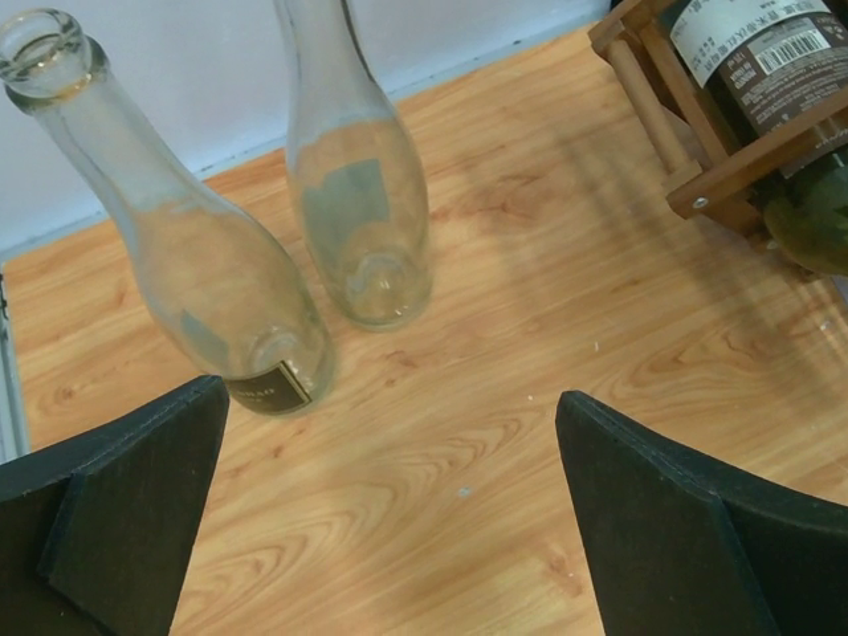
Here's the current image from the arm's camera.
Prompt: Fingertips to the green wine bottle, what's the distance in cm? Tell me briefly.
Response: From the fingertips, the distance to the green wine bottle comes to 28.5 centimeters.

